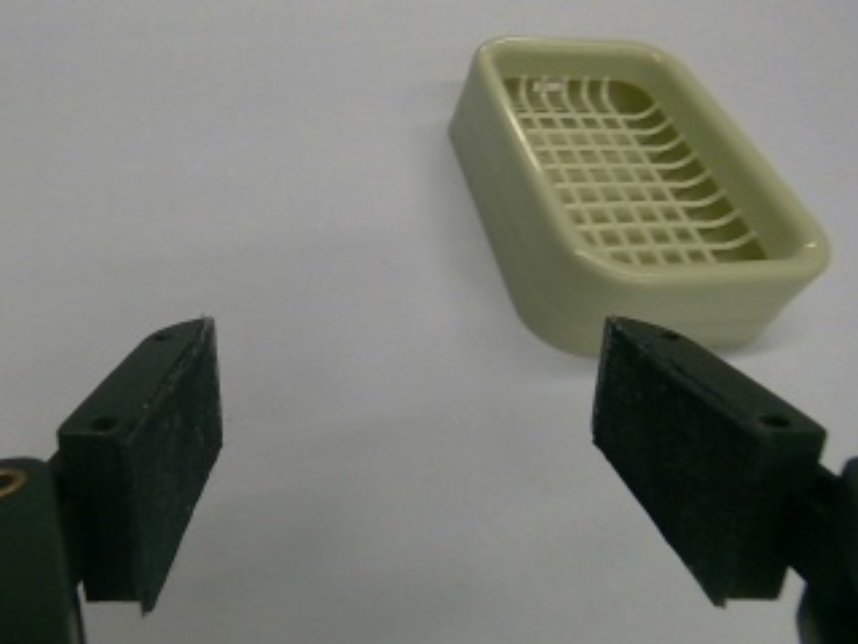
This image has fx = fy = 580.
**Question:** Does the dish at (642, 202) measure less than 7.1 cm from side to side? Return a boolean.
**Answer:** False

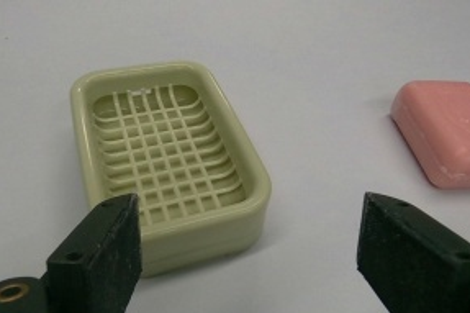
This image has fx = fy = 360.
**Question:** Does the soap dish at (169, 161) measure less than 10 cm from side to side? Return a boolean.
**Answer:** True

